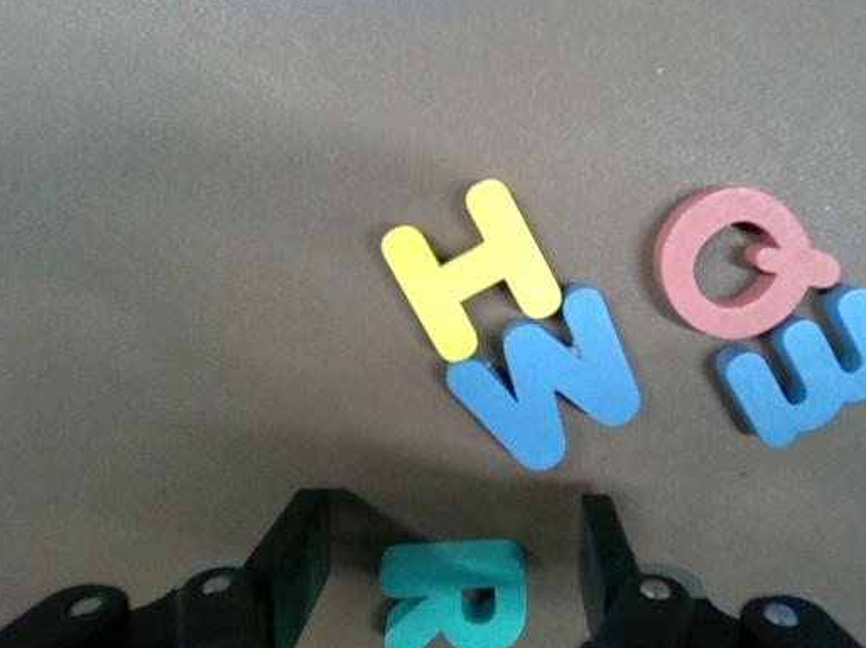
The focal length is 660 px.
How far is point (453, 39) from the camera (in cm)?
13.8
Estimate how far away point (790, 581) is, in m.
0.159
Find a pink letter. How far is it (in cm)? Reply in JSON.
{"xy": [795, 267], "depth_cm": 14.0}
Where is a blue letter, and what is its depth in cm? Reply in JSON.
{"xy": [588, 372], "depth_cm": 14.2}
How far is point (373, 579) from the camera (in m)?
0.157
